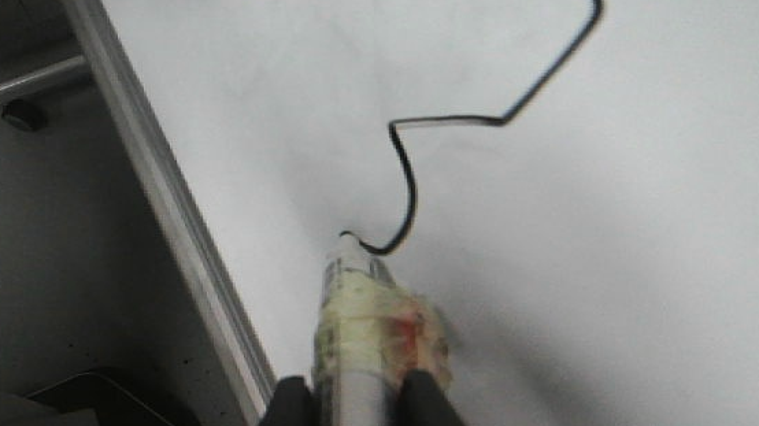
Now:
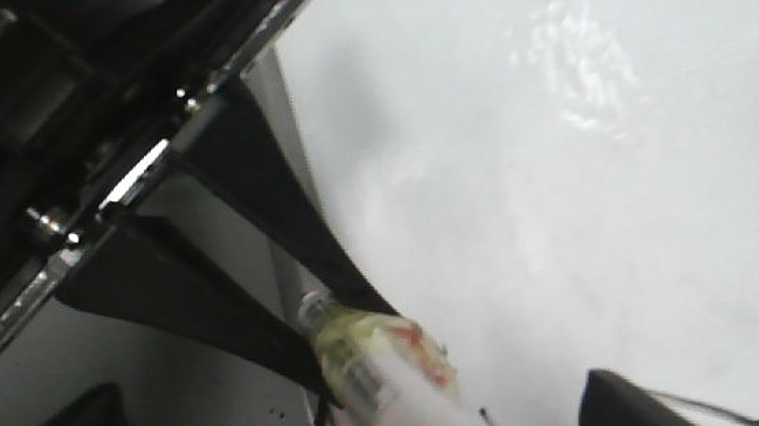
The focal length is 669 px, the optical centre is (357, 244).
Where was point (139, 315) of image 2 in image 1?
moved
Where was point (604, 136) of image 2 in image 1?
out of view
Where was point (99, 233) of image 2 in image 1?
moved
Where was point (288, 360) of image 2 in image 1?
moved
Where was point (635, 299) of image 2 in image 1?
[383, 26]
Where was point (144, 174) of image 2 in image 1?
moved
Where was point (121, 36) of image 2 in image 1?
moved
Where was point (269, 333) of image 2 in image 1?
moved
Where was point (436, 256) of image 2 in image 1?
[216, 41]
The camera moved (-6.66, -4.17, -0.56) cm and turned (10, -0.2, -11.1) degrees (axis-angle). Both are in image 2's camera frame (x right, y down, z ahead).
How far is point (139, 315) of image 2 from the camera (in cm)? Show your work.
Same point in image 1: it moved, so can't triangulate
Depth by eye ~ 14.4 cm
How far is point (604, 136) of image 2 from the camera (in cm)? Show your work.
Same point in image 1: out of view, so can't triangulate
Depth by eye ~ 21.6 cm
